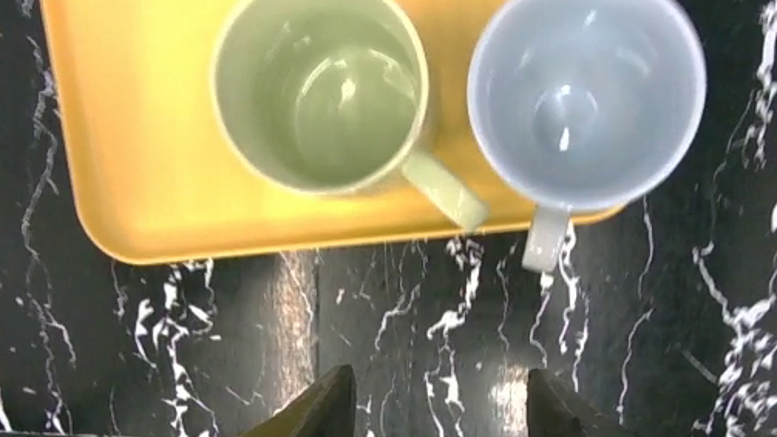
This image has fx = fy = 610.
(1) Is the tool tip closer to the mug @ x=587, y=82 or the yellow tray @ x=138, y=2?
[A] the mug
[B] the yellow tray
Solution: [A] the mug
